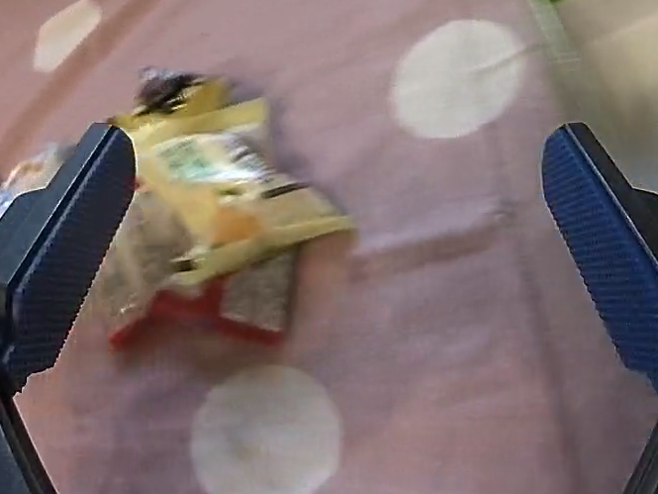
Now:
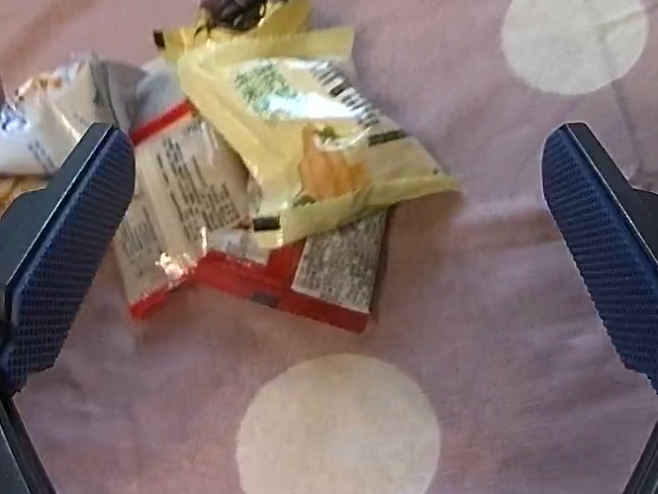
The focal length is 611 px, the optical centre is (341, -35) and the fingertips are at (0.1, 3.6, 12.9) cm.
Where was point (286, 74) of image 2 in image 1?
[199, 148]
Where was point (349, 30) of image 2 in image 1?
[262, 100]
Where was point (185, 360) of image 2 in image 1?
[149, 376]
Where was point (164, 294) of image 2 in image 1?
[132, 325]
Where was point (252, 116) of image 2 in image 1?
[176, 182]
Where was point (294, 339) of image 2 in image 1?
[225, 355]
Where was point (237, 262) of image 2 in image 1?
[180, 297]
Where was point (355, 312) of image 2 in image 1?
[271, 331]
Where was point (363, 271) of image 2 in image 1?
[275, 298]
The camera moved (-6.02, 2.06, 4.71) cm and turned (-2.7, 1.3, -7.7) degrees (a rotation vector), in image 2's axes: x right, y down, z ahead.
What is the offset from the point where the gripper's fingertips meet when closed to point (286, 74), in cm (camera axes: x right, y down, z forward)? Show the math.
Match in image 1: (199, 148)
Lens distortion: too large to triangulate
Depth ≈ 22.0 cm
Right of the camera = (x − centre x) × depth / focal length = (286 − 341) × 22.0 / 611 = -2.0 cm
Down from the camera = (y − centre y) × depth / focal length = (74 − (-35)) × 22.0 / 611 = 3.9 cm
Offset = (right, down, depth) − fingertips = (-2.0, 3.9, 22.0) − (0.1, 3.6, 12.9) = (-2.1, 0.3, 9.1) cm
Would closing now pinch that exact spot? no
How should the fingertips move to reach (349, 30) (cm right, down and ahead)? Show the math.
Match in image 1: (262, 100)
Lens distortion: small
With the camera's turn undone = (262, 100) rotated by (2.7, -1.3, 7.7) degrees = (233, 58)
Parallax in x = 233 − 349 = -116 px
Pixels from centre = 233 − 341 = -108 px
Depth = (focal length × move right − pixels from centre × move ahead) / parallax = (611 × (-6.02) − (-108) × 4.71) / (-116) = (-3678.22 − (-508.68)) / (-116) = -3169.54 / (-116) = 27.3 cm
Right of the camera = (x − centre x) × depth / focal length = (349 − 341) × 27.3 / 611 = 0.4 cm
Down from the camera = (y − centre y) × depth / focal length = (30 − (-35)) × 27.3 / 611 = 2.9 cm
Offset = (right, down, depth) − fingertips = (0.4, 2.9, 27.3) − (0.1, 3.6, 12.9) = (0.3, -0.7, 14.4) cm
Would closing now pinch that exact spot? no
